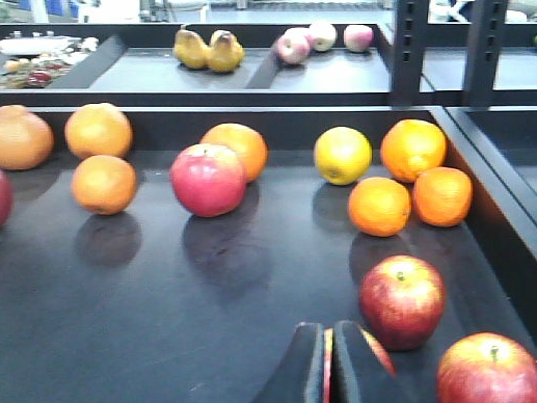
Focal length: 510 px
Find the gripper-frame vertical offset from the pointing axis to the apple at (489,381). down 142 mm
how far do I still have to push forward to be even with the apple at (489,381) 181 mm
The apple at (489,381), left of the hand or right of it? right
